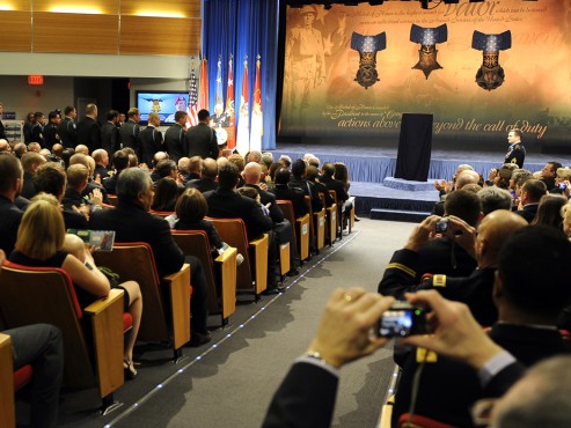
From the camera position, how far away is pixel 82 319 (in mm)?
3422

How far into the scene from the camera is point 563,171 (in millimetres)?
7498

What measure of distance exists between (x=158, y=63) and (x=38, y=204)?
1148cm

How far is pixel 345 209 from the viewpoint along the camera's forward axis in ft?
31.9

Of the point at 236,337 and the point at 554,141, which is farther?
the point at 554,141

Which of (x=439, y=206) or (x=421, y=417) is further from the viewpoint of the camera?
(x=439, y=206)

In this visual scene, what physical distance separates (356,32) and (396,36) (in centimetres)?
92

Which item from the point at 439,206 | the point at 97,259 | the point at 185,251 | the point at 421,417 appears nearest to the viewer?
the point at 421,417

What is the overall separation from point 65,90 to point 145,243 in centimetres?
1213

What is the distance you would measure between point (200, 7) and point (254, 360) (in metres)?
11.5

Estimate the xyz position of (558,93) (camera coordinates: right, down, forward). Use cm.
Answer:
(544, -241, 1381)

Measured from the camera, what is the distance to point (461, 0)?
1396cm

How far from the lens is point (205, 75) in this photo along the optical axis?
14609 millimetres

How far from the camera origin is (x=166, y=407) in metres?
3.75

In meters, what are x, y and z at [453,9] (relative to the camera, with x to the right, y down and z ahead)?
(3.44, -4.20, 14.13)

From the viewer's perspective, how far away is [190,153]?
402 inches

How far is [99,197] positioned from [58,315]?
87.8 inches

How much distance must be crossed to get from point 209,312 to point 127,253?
141 centimetres

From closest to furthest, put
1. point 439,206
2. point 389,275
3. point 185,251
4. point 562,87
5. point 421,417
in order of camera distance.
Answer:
point 421,417, point 389,275, point 185,251, point 439,206, point 562,87

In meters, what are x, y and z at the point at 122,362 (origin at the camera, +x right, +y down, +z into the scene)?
(-0.91, 0.83, 3.72)

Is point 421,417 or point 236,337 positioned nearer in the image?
point 421,417

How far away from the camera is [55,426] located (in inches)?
123

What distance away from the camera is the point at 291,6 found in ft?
50.0
